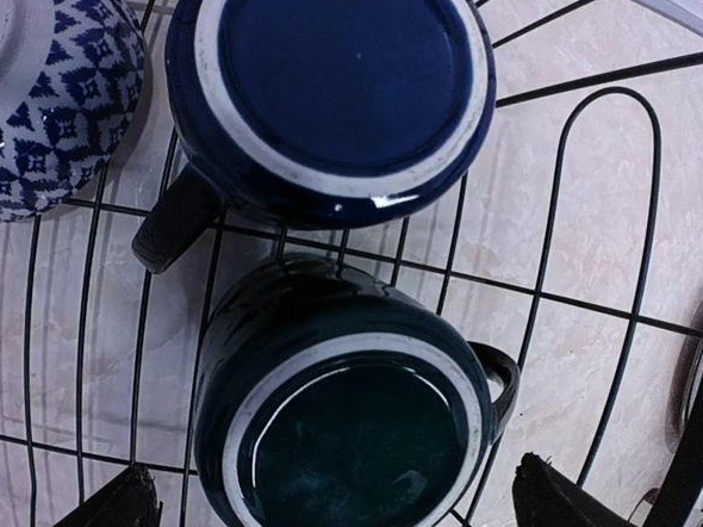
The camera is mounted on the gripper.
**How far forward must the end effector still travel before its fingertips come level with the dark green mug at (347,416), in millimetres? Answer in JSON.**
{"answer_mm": 9}

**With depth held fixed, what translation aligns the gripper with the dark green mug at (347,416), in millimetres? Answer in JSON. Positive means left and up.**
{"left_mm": -3, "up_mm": 16}

